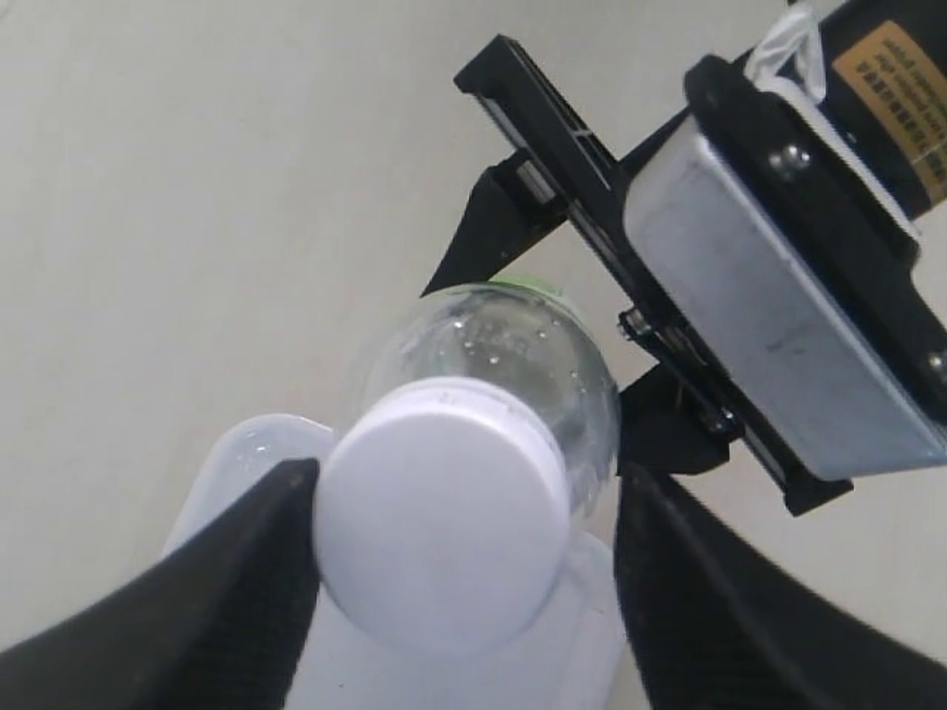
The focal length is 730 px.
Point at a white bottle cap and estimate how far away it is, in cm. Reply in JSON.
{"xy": [441, 528], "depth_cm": 10.6}
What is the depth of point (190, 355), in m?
0.33
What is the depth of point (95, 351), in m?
0.33
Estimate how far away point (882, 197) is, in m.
0.15
